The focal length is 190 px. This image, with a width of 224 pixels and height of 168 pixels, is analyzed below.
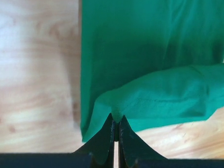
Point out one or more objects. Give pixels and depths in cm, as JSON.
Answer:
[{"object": "green cloth", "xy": [164, 32], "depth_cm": 22.8}]

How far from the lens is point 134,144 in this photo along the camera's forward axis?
8.5 centimetres

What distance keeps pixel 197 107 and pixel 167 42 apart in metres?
0.094

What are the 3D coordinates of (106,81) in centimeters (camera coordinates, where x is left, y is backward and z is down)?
(0.7, -23.3, -0.3)

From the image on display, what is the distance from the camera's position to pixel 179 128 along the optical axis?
33.7 cm

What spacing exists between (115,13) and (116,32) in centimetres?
1.9

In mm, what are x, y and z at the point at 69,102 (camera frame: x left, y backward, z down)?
(53, -236, 23)

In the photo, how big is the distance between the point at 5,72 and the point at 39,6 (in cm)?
7.3

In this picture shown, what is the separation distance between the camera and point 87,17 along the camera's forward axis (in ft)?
0.636

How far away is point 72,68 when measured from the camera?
0.710ft

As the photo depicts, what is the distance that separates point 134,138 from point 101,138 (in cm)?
1.6

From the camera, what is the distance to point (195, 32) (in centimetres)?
24.6

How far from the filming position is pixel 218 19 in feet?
0.812

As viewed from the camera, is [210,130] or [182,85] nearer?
[182,85]

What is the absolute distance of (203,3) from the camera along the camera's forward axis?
0.755ft

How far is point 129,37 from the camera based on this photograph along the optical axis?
0.218 metres

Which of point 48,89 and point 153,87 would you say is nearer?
point 153,87

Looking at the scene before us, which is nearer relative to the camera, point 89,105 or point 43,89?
point 43,89
